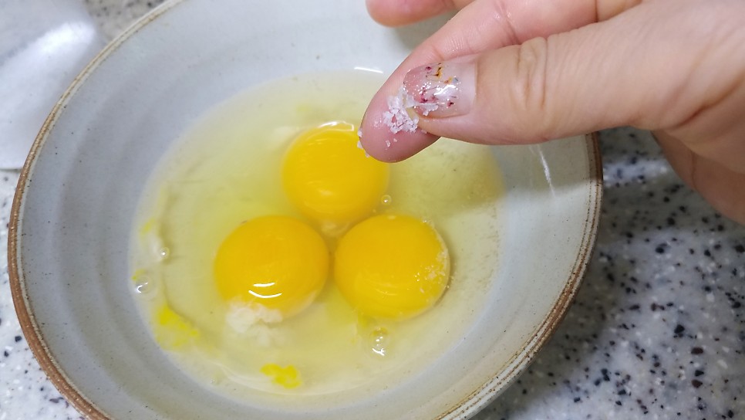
Q: Would the egg yolk located at (x=391, y=265) go between two walls 0.05m apart? Return a boolean.
A: True
Q: From where this photo was taken, how far away is the pinch of salt (m)?
A: 0.238m.
Q: Please compute the straight-line distance between the pinch of salt located at (x=400, y=113) and the egg yolk located at (x=391, y=265). Measure in m.
A: 0.053m.
